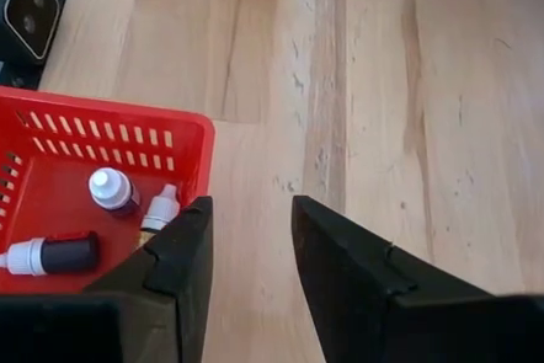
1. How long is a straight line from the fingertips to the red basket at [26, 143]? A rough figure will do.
15cm.
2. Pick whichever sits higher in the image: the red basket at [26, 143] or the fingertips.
The red basket at [26, 143].
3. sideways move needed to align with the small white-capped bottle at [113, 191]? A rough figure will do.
5cm to the left.
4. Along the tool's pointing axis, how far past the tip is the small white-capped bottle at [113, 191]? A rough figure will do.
6cm.
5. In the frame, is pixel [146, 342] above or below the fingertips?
Below.
